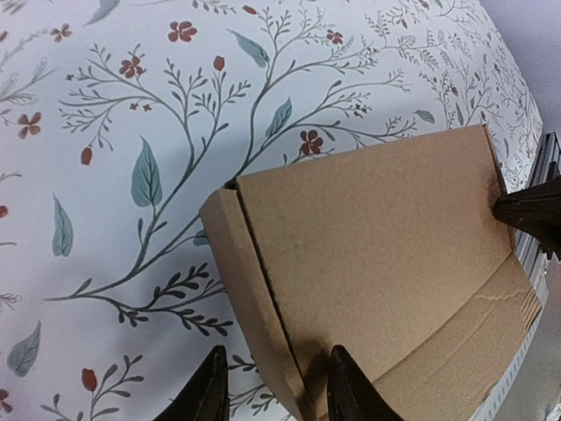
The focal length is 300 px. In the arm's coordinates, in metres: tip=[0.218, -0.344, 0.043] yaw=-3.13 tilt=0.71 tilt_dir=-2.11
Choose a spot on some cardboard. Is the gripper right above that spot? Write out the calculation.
Cardboard: at (372, 250)
Spot straight below the gripper: (278, 360)
Gap right in the image ≈ 0.036 m
Gap up in the image ≈ 0.039 m
Image right, in the arm's axes = (cos(yaw), sin(yaw)) = (cos(-3.13), sin(-3.13)) = (-1.000, -0.012)
Image up, in the arm's axes = (-sin(yaw), cos(yaw)) = (0.012, -1.000)
Move = gap right * image right + gap up * image up = 0.036 * (-1.000, -0.012) + 0.039 * (0.012, -1.000) = (-0.036, -0.039) m
New position = tip + move = (0.218, -0.344) + (-0.036, -0.039) = (0.182, -0.383) m
Distance to move = sqrt((-0.036)^2 + (-0.039)^2) = 0.053 m
Lined up (within 0.02 m)? 0.053 >= 0.02, so no
